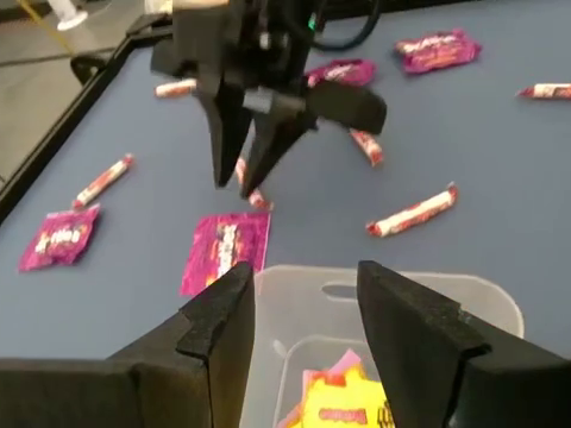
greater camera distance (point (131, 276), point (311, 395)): Point (131, 276)
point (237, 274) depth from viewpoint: 3.7 inches
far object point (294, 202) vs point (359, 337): Point (294, 202)
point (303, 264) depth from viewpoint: 12.4 inches
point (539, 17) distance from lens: 17.3 inches
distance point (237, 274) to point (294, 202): 10.4 inches
